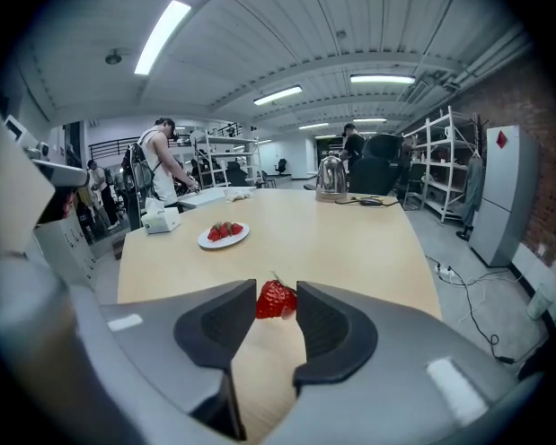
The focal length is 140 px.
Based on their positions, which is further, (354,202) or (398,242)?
(354,202)

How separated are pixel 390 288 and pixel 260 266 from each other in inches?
9.20

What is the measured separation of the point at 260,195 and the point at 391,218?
2.368ft

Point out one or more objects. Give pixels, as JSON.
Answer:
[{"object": "strawberry", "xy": [275, 301]}]

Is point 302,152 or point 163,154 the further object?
point 302,152

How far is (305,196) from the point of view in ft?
2.452

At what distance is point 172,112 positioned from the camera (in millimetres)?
2185

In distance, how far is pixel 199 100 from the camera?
2.249 m

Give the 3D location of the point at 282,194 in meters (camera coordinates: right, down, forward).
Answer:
(0.029, -0.180, 0.847)

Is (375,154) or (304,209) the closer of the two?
(304,209)

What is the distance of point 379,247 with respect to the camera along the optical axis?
0.873 ft

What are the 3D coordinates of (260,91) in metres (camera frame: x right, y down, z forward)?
(-0.380, -2.868, 2.206)

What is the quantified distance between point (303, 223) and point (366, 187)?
612 millimetres

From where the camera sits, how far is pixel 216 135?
279.4 centimetres

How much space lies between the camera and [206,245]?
0.330m

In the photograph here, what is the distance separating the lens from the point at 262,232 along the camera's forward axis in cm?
39.3

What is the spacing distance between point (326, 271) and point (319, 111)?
17.331ft

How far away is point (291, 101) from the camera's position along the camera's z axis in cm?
308.2
